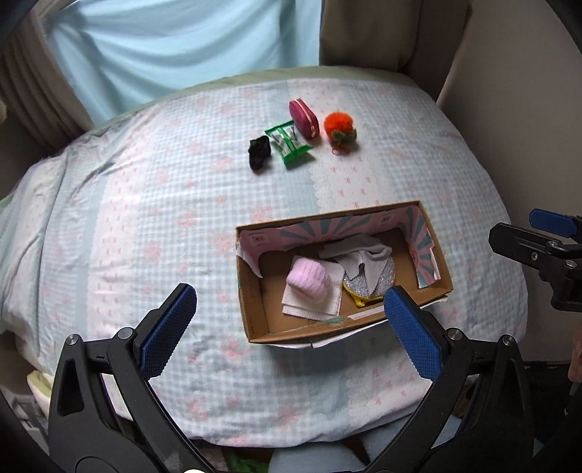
Camera-to-box at x=254, y=298 range? Answer: approximately 0.335 m
What's the distance to pixel x=401, y=371 from the camera position? Answer: approximately 0.304 m
Pixel x=156, y=242 is how far from the camera? Answer: approximately 0.430 m
camera to pixel x=164, y=392 distance pls Answer: approximately 0.290 m
What is the true 3D distance from pixel x=164, y=392 to the box at x=254, y=298? Answer: approximately 0.290 m
What's the distance from my viewpoint to pixel x=307, y=121? Answer: approximately 0.487 m
At what distance from the camera does pixel x=142, y=118 appear? Answer: approximately 0.610 m
When you look at this photo, can you tell me which of the two, pixel x=430, y=120 or pixel x=395, y=356, is positioned farther away from the camera that took it? Answer: pixel x=430, y=120
